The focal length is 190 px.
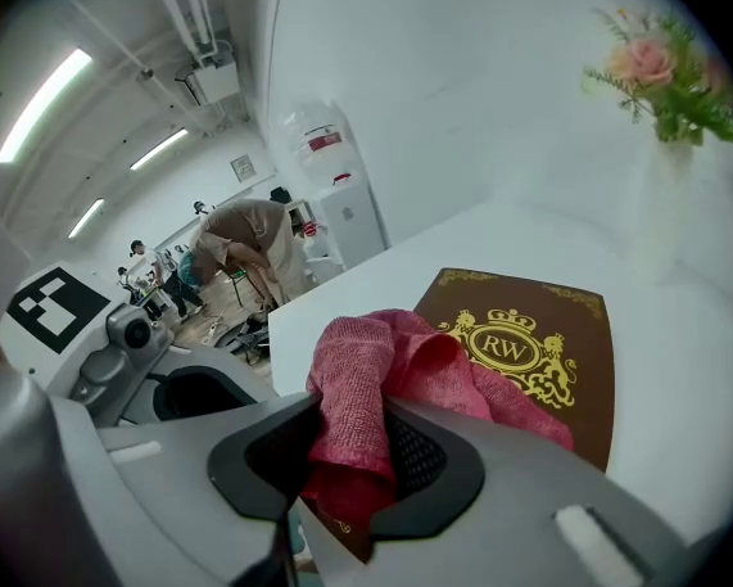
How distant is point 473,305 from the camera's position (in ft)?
0.481

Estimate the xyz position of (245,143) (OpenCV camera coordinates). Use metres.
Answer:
(-2.732, -3.533, 3.325)

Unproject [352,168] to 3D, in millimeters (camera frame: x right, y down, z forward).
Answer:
(-67, -663, 924)

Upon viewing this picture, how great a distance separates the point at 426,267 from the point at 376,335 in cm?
20.0

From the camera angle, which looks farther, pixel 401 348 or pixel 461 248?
pixel 461 248

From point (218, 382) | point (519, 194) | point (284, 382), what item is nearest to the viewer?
point (218, 382)

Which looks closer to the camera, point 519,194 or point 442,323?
point 442,323

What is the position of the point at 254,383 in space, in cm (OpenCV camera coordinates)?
(-7.1, 5.8, 10.5)

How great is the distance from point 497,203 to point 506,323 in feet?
1.448

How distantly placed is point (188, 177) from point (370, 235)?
508.4 cm

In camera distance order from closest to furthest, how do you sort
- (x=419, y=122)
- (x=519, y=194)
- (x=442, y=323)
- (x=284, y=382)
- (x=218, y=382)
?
1. (x=218, y=382)
2. (x=442, y=323)
3. (x=284, y=382)
4. (x=519, y=194)
5. (x=419, y=122)

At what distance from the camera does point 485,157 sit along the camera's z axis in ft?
1.269

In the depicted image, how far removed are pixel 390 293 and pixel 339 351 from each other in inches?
6.60

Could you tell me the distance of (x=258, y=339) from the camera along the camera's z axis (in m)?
1.386

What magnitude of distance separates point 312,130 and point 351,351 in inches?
42.59

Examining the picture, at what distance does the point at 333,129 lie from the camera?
31.05 inches

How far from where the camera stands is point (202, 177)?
3177mm

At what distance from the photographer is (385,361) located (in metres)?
0.103

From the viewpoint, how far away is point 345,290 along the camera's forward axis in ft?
0.972

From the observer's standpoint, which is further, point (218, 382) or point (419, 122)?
point (419, 122)

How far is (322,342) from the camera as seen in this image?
115 millimetres

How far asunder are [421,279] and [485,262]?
0.098 m

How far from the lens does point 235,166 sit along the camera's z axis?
3.459 metres
